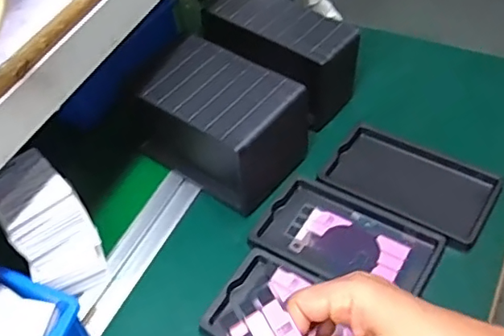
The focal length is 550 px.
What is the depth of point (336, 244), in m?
0.512
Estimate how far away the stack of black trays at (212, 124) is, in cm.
55.6
